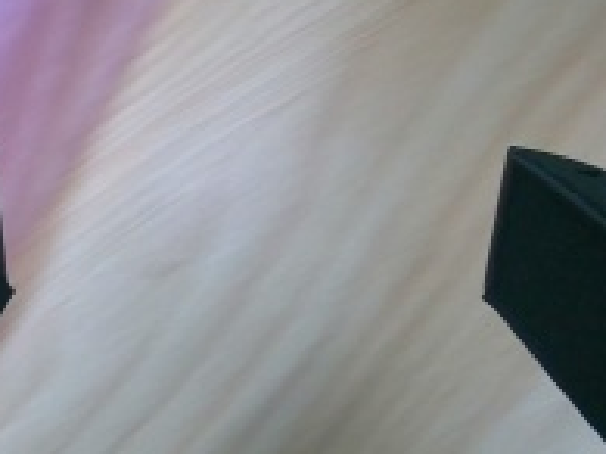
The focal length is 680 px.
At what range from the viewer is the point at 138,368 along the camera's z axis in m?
0.152

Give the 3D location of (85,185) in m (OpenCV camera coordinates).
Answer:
(-0.057, -0.011, 0.171)

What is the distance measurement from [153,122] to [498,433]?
0.363ft

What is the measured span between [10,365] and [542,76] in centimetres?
15.3

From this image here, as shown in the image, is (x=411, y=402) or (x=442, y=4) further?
(x=442, y=4)

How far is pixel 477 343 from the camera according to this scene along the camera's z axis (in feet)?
0.515

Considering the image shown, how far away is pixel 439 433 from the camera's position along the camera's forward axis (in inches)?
5.87

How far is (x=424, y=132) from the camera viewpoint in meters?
0.179

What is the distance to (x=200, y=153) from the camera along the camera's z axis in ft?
0.575

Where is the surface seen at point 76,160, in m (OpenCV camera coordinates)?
(-0.061, -0.018, 0.174)

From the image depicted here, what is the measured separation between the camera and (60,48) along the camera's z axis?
0.628 feet

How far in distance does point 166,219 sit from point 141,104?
0.121 ft

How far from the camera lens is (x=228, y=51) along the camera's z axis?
0.622ft

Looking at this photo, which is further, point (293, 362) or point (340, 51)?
point (340, 51)

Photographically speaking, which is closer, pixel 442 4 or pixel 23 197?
pixel 23 197

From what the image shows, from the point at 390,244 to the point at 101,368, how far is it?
0.241 feet

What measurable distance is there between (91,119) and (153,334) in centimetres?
6.4

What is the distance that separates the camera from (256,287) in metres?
0.161

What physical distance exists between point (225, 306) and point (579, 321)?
8.6cm

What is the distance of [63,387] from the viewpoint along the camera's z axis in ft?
0.493

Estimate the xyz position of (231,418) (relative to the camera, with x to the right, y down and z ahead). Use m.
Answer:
(-0.016, 0.041, 0.149)
